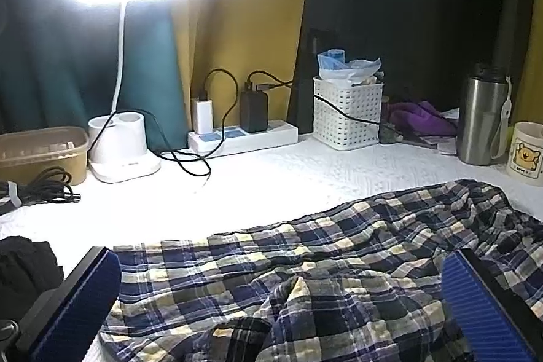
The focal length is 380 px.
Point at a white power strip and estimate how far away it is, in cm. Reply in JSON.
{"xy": [279, 134], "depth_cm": 65.4}
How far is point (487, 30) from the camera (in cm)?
84.6
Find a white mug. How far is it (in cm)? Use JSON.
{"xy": [535, 145], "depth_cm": 49.2}
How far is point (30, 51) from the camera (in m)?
0.450
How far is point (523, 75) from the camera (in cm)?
79.2
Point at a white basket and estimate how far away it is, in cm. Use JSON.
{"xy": [338, 131], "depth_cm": 63.8}
